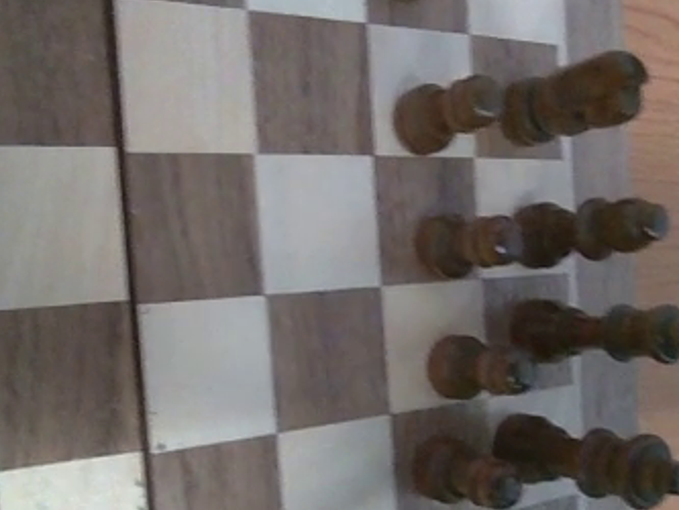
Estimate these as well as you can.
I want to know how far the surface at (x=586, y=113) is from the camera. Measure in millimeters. Its depth is about 188 millimeters.
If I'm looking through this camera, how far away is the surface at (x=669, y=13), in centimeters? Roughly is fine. Depth: 28 centimeters.
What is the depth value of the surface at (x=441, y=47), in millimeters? The camera is 201 millimeters from the surface at (x=441, y=47).
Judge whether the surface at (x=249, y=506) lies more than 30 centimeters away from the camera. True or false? false
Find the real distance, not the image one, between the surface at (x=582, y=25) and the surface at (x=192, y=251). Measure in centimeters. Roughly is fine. 13 centimeters or so.
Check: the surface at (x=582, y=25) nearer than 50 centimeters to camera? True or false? true
